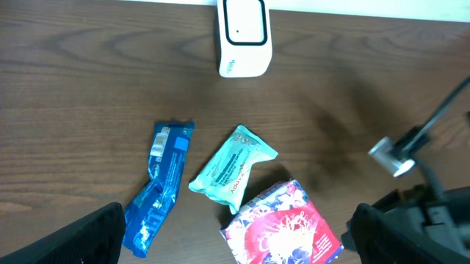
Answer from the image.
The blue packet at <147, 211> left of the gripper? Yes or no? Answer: Yes.
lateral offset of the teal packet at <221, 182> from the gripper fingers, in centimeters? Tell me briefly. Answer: Approximately 2.3 cm left.
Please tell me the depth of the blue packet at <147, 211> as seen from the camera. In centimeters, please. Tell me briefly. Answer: Roughly 30.5 cm from the viewpoint.
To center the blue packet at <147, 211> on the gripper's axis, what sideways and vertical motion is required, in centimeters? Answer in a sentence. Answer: It's 11.4 cm left and 15.3 cm down in the gripper's frame.
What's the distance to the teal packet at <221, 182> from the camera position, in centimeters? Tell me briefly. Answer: Roughly 34.6 cm.
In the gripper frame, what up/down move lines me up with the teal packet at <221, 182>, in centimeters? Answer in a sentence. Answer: The up/down offset of the teal packet at <221, 182> from the tool axis, in the tool frame, is 14.5 cm down.
